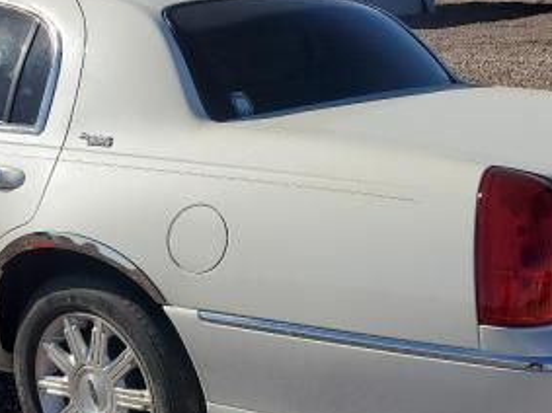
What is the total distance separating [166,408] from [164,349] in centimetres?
18

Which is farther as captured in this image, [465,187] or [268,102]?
[268,102]

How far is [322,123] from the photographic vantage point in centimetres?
302

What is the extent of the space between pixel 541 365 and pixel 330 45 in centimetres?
161

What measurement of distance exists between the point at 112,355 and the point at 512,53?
54.5ft

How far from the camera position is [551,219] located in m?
2.55

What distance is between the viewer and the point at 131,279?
3011mm

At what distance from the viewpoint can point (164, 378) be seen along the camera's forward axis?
117 inches

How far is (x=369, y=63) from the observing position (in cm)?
380

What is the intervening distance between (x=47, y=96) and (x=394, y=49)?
138 centimetres

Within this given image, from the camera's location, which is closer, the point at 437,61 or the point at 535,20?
the point at 437,61

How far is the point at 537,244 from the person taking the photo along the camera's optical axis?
8.28 feet

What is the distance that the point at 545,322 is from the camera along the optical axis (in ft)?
8.23

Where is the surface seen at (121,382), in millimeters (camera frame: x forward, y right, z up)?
(3158, -475, -545)

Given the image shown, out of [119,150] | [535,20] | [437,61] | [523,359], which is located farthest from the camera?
[535,20]

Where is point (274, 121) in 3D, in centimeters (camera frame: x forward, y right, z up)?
(306, -1, 24)

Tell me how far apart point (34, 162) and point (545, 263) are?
159 cm

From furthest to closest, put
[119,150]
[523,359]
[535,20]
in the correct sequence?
[535,20]
[119,150]
[523,359]

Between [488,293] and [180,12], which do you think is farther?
[180,12]

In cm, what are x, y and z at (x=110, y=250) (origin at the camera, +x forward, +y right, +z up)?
(299, -48, -13)

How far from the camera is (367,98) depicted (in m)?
3.53

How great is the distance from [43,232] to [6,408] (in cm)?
119

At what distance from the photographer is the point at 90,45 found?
332 cm
